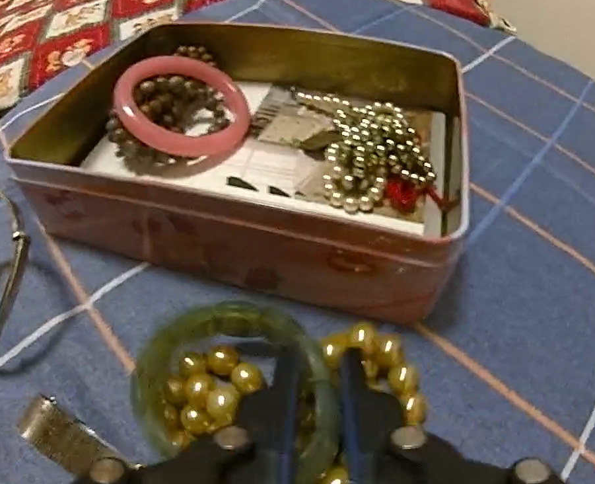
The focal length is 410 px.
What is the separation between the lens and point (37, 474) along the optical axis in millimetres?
106

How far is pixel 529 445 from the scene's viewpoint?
0.116 m

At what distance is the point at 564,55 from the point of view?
1.074m

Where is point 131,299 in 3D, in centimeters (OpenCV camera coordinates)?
(-6.9, 2.3, 15.7)

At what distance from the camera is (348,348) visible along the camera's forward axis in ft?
0.377

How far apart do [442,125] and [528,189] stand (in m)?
0.063

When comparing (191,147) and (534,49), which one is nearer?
(191,147)

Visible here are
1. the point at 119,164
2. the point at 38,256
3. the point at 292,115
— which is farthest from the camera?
the point at 292,115

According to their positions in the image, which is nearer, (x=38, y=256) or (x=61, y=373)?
(x=61, y=373)

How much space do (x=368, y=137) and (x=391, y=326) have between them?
8.7 cm

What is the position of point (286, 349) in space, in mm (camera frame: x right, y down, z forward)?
(-3, 31, 114)

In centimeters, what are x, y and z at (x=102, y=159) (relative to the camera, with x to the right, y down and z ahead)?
(-11.3, -4.8, 21.1)

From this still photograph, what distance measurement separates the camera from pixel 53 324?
14.7cm

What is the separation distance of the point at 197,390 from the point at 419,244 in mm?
82

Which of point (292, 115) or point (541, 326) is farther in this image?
point (292, 115)

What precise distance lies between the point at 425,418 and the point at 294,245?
7.3 centimetres

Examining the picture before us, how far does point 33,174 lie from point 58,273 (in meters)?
0.047

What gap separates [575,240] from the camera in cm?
17.8

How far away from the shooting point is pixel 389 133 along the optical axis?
18.3cm

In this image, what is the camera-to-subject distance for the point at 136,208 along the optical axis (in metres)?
0.143

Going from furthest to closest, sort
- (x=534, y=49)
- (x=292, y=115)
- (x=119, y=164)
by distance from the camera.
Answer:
(x=534, y=49), (x=292, y=115), (x=119, y=164)

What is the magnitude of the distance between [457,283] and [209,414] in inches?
4.46

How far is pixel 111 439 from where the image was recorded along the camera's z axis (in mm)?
120
